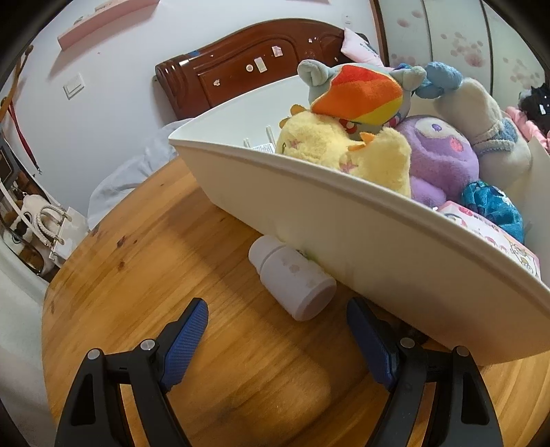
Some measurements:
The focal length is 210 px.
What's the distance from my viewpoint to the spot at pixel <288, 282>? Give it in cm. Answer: About 10.9 cm.
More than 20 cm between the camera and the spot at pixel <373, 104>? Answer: No.
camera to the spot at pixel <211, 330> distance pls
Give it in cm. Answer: About 13.2 cm.
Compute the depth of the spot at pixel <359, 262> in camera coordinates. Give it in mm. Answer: About 91 mm.
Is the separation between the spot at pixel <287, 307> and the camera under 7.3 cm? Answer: No.
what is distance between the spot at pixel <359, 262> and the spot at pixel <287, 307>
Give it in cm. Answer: About 4.3 cm.
